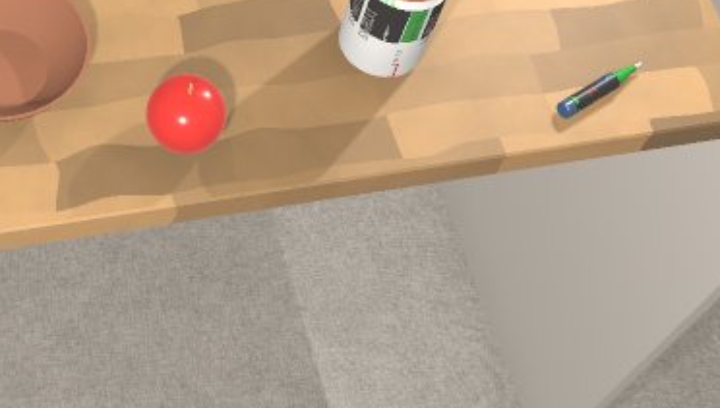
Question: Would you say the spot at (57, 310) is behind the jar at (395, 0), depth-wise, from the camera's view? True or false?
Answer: True

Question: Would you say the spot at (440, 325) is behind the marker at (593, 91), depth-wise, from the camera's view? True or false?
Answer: True

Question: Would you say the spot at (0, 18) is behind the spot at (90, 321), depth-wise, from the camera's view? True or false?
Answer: False

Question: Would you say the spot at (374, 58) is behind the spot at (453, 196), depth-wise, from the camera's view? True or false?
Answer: False

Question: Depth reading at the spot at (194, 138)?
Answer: 93.4 centimetres

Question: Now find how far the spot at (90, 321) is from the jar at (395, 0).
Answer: 106.5 centimetres

